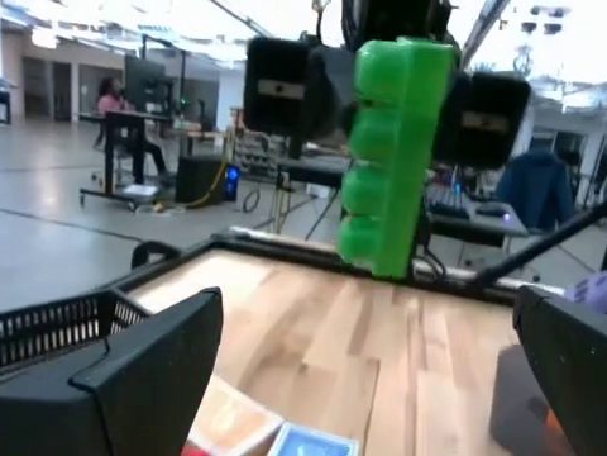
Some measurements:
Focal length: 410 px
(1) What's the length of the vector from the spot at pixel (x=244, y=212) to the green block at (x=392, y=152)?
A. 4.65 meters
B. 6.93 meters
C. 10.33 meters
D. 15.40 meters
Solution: A.
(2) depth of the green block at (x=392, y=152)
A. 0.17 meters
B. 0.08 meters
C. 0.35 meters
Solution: A.
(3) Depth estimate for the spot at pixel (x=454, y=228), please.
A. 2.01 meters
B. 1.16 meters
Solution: B.
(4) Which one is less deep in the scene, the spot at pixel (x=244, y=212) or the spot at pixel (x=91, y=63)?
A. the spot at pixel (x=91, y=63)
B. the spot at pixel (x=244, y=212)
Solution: B.
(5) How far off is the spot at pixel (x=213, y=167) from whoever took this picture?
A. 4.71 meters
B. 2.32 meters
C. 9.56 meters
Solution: A.
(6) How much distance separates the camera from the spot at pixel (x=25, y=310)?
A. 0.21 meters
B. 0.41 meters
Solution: B.
